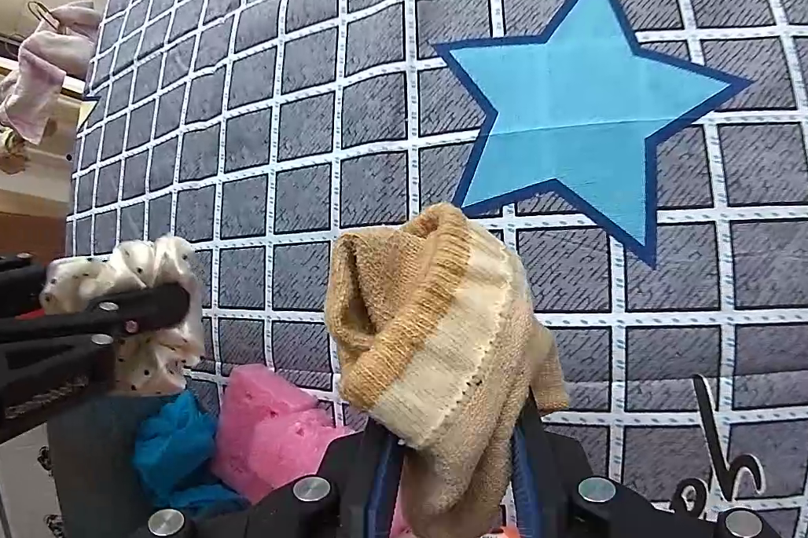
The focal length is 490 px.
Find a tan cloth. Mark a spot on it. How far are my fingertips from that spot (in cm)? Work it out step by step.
Where the fingertips would meet: at (458, 405), depth ≈ 12.9 cm
Tan cloth: at (442, 346), depth ≈ 9.7 cm
Ahead = object depth − fingertip depth = 9.7 − 12.9 = -3.2 cm
Right of the fingertips ≈ -0.3 cm
Down from the fingertips ≈ -2.1 cm
Total distance = √(ahead² + right² + down²) = √((-3.2)² + (-0.3)² + (-2.1)²) = 3.8 cm
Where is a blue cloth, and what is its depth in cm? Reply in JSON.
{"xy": [172, 456], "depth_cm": 20.1}
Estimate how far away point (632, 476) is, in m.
0.170
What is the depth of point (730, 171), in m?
0.162
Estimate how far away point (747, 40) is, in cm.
15.7
